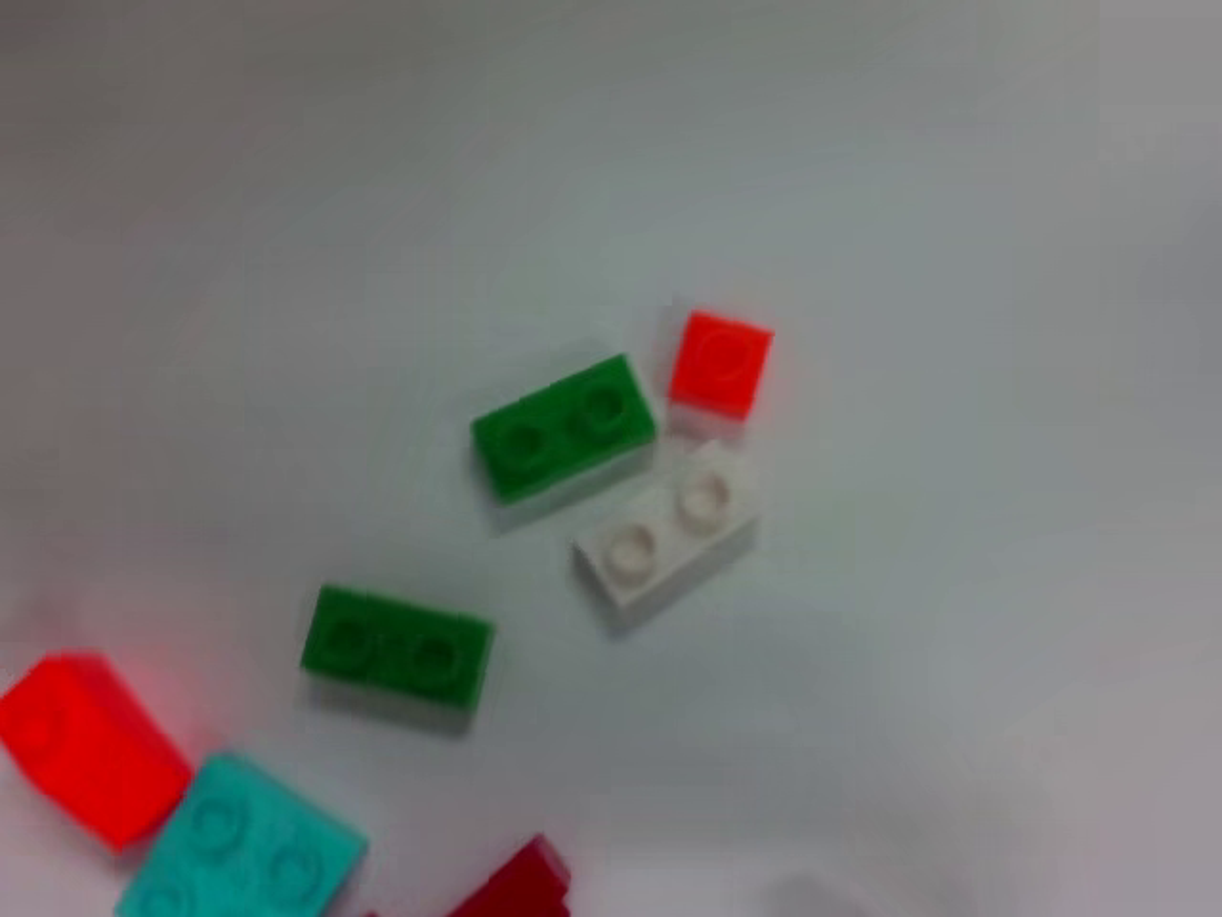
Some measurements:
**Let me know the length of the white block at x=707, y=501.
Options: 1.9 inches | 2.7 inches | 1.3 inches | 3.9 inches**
1.3 inches

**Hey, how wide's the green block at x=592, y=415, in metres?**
0.016 metres

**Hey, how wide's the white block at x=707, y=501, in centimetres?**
1.5 centimetres

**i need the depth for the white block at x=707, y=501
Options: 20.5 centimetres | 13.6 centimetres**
20.5 centimetres

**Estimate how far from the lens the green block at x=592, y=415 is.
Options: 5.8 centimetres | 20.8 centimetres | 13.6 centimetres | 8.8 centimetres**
20.8 centimetres

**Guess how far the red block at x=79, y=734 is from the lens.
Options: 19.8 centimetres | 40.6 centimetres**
19.8 centimetres

